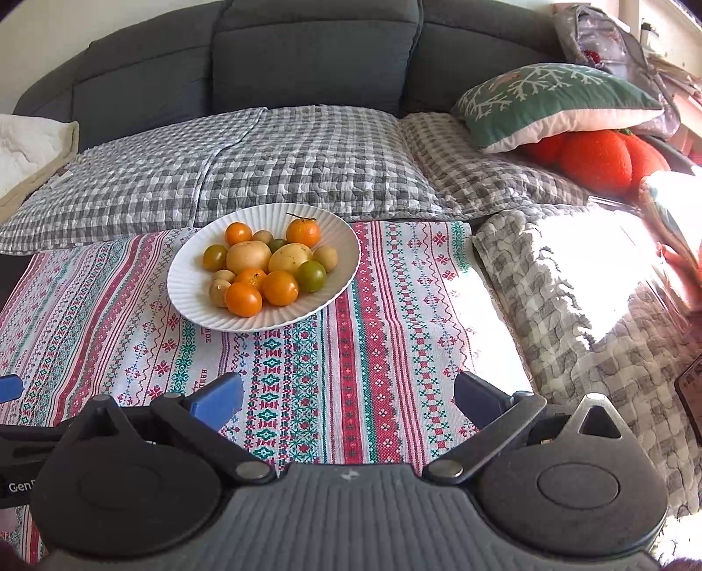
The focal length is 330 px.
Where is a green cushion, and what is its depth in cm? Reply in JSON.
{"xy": [557, 101], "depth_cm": 36.0}
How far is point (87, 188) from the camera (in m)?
0.459
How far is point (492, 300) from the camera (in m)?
0.333
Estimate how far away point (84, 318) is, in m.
0.323
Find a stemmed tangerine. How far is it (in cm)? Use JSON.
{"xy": [303, 232], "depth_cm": 35.1}
